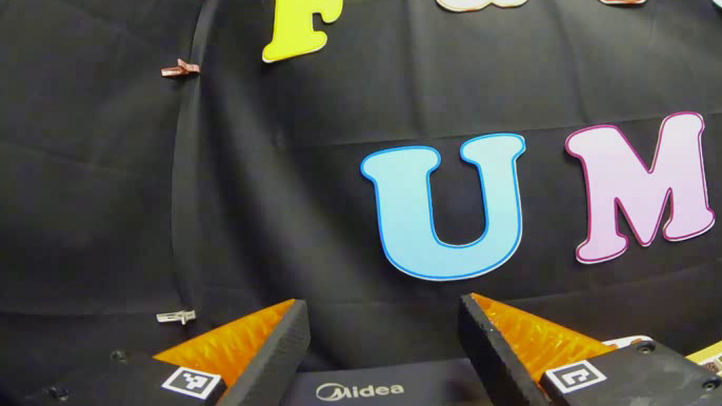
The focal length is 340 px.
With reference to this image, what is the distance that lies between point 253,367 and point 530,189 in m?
0.621

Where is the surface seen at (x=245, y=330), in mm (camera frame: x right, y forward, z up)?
(-45, 119, -59)

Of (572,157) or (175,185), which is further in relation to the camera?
(175,185)

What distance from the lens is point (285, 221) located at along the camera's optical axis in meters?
0.750

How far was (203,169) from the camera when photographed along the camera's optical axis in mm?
823

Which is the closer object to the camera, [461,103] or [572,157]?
[572,157]

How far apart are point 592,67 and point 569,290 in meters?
0.531

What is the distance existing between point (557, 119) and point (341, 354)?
722mm

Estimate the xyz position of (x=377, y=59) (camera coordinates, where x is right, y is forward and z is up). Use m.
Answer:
(0.036, 0.718, 0.379)

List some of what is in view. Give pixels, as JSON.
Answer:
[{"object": "rice cooker", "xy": [362, 390]}]

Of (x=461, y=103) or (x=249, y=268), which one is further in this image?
(x=249, y=268)

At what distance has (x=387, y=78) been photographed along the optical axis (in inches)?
27.79

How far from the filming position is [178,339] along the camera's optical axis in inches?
27.54

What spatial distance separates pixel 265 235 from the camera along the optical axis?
76.1 cm

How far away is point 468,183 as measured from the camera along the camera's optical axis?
0.634 m

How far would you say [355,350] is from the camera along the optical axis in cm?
66.7

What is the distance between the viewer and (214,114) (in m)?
0.832

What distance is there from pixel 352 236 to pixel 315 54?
0.522 meters
